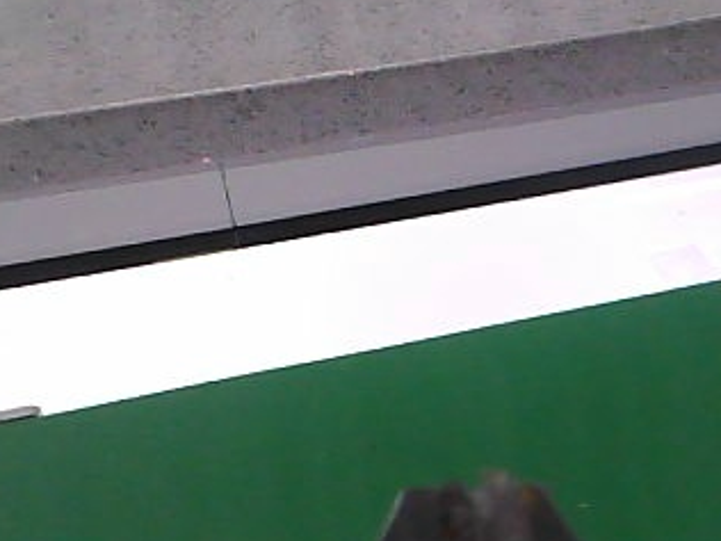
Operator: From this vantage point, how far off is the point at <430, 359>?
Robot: 42.7 cm
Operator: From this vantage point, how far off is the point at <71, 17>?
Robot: 66.9 cm
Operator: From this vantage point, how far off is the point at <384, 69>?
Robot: 58.0 cm
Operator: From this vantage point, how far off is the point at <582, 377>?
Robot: 40.8 cm
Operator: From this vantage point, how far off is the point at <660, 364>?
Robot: 40.8 cm
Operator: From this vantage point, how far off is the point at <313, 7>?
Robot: 65.0 cm
